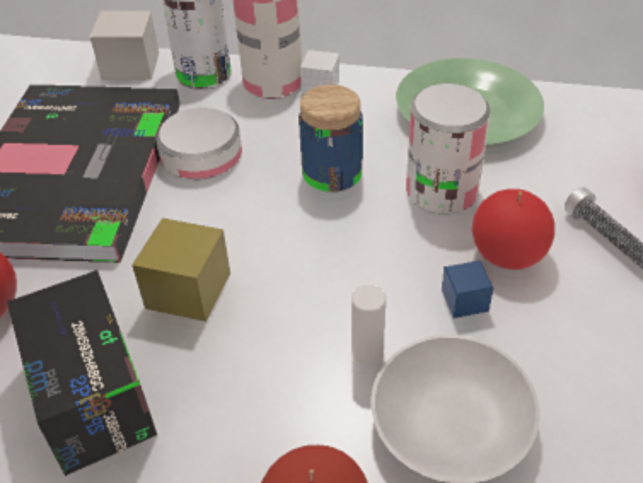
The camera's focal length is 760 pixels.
What distance is the cylinder @ <367, 325> from the camera at? [mm]
589

What is the depth value of the block @ <319, 70>? [mm]
863

Distance of the can @ <196, 29> from the lens? [mm]
842

what is the distance from camera to point <442, 45> minus the distance to point <19, 306>
[mm]
1554

How far off is point <635, 74> from whoever took this picture? [mm]
2021

How far is point <108, 137> from where the picture was taken? [mm]
810

Can you tell me which is farther away, point <493, 169> or point <81, 326>?
point <493, 169>

